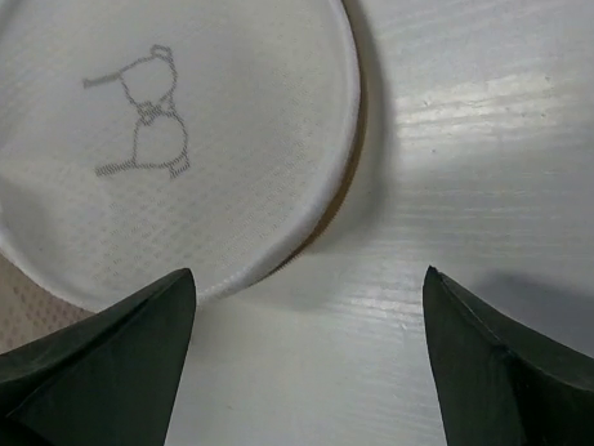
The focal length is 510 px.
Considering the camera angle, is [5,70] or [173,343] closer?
[173,343]

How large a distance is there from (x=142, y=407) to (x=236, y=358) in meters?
0.13

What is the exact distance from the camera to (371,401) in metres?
0.19

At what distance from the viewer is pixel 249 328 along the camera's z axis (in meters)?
0.23

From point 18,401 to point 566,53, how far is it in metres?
0.15

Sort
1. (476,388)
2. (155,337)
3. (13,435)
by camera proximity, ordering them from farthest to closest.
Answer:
(155,337)
(476,388)
(13,435)

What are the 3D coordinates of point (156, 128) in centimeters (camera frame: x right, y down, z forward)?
(-5.7, -3.9, 21.0)

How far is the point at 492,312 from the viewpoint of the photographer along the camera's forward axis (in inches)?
4.25

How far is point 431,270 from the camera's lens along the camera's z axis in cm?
15.9

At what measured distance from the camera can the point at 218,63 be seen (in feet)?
0.65

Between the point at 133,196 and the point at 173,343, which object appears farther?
the point at 133,196

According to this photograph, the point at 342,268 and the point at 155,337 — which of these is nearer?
the point at 155,337

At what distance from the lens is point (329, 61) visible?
176 millimetres

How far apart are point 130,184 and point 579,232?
6.56 inches

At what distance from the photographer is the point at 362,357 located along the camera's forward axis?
0.19 meters

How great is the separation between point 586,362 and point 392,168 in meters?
0.10

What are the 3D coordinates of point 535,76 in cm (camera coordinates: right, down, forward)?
(6.9, -4.2, 14.2)

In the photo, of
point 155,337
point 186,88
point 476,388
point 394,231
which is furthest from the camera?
point 186,88

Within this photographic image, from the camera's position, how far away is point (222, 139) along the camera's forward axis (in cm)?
19.9

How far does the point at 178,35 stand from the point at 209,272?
0.10m

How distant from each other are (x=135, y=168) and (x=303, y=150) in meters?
0.07

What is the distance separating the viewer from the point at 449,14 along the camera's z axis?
6.20 inches

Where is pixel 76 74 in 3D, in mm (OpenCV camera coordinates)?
(-95, -64, 222)
